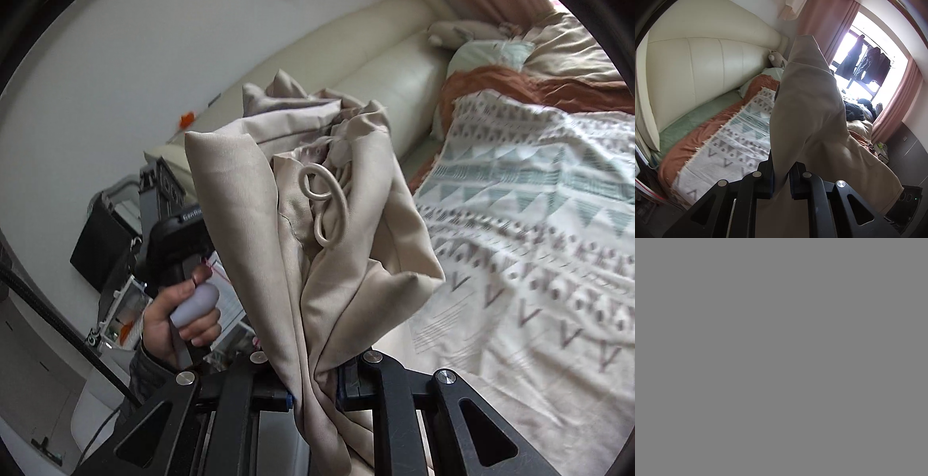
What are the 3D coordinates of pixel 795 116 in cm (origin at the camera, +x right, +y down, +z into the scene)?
(1.2, -0.6, 8.9)

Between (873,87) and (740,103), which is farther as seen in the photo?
(873,87)

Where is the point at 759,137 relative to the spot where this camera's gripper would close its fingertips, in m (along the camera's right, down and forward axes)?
(-0.102, 0.030, 0.429)

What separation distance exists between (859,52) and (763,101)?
2073 mm

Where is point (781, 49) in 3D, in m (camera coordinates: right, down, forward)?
(0.015, -1.085, 1.381)

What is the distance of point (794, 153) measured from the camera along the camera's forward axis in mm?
85

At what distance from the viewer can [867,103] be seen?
1.767 meters

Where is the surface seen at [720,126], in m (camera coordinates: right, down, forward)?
(-0.284, 0.010, 0.485)

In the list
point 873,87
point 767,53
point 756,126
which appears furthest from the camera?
point 873,87

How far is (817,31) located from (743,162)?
1733mm

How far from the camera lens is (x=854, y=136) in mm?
1049

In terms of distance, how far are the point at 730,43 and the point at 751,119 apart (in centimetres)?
46.8

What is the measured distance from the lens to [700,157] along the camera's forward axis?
1.052ft

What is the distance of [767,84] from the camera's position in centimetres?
81.9

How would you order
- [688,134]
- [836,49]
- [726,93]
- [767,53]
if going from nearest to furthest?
[688,134]
[726,93]
[767,53]
[836,49]

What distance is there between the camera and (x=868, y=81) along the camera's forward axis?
61.24 inches

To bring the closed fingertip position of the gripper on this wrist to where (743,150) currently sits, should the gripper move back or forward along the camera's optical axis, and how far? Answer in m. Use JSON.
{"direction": "forward", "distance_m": 0.318}

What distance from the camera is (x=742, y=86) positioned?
2.655 ft

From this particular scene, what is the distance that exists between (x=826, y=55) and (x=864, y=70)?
1049 millimetres

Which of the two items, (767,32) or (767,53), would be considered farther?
(767,53)

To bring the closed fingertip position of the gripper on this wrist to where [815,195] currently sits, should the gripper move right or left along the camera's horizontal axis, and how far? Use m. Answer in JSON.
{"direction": "right", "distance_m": 0.020}

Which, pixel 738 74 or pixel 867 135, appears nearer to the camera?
pixel 738 74

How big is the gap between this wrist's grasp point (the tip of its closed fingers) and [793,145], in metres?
0.050

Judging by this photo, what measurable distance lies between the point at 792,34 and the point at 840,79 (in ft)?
5.201

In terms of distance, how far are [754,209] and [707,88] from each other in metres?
0.600

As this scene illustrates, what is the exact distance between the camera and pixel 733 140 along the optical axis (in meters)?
0.460

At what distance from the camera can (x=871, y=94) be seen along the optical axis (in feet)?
6.996
